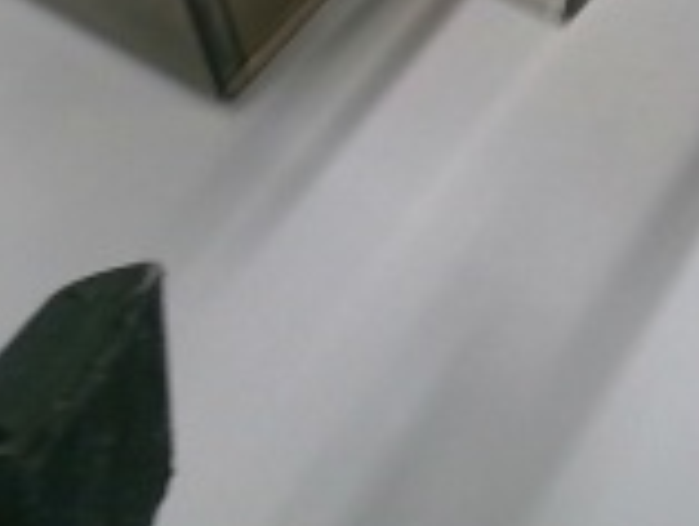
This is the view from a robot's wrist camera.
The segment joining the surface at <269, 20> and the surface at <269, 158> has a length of 2.9 cm.
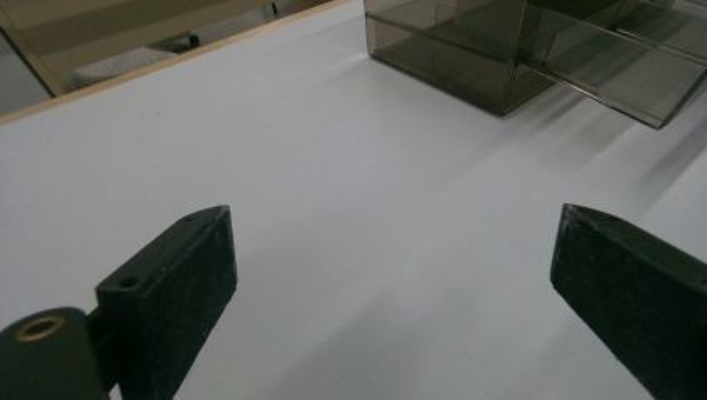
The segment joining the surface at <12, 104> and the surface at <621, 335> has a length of 140.7 cm.
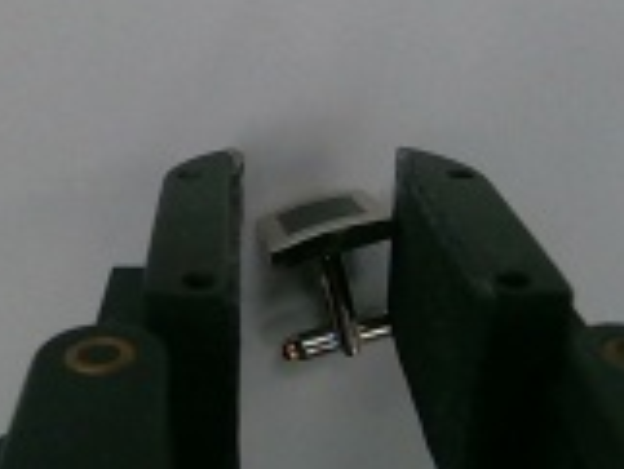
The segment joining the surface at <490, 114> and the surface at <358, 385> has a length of 4.2 cm.
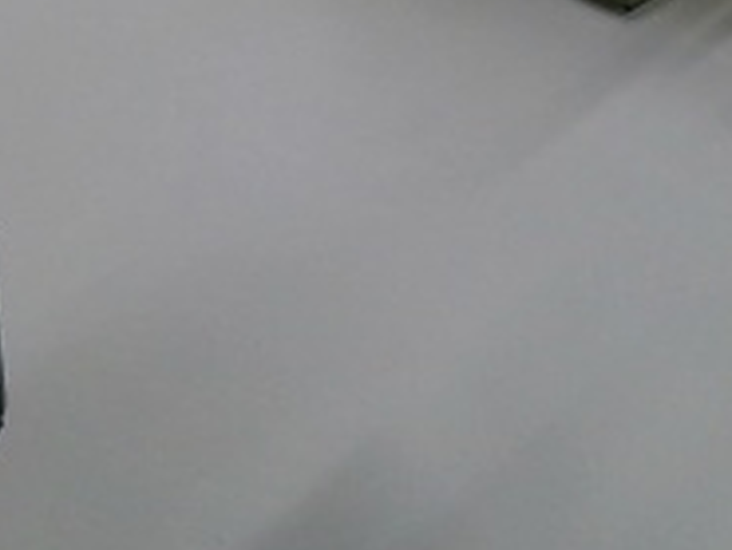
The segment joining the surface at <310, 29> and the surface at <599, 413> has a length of 13.6 cm.
